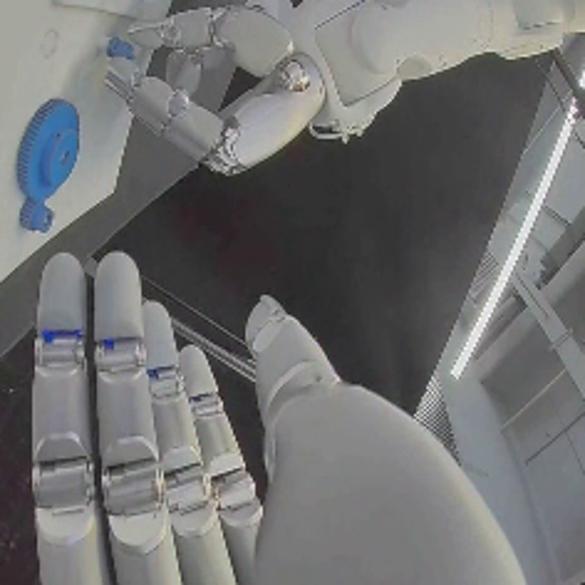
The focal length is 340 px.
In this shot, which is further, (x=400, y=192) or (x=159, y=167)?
(x=400, y=192)

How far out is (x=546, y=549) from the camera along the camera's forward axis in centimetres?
161.6

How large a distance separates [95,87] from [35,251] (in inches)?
4.75

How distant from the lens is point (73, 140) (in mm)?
213

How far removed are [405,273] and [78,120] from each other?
3.069 ft

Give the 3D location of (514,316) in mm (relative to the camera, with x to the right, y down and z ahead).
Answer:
(2019, 71, 2680)

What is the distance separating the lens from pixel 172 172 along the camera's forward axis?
1.949 ft

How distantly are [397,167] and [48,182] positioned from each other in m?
0.889

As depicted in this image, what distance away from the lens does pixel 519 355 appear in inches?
102.76

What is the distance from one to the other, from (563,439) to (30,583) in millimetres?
3054

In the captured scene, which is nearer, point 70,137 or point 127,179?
point 70,137

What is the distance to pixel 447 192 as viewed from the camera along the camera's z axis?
3.120 feet

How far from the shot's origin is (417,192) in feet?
3.090

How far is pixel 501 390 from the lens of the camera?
262.1 centimetres

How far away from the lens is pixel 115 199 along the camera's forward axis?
1.286 feet

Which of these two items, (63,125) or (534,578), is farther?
(534,578)

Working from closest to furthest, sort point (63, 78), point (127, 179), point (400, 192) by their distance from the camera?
point (63, 78) → point (127, 179) → point (400, 192)

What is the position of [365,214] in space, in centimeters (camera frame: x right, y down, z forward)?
(20.6, -18.4, 95.7)

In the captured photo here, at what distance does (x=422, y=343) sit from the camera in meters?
1.081

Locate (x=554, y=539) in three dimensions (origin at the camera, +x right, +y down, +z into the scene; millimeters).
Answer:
(1889, 1270, 1626)

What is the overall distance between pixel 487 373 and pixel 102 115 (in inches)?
126.66

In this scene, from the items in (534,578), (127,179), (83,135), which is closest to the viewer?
(83,135)

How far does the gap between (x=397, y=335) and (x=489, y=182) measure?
1.648ft
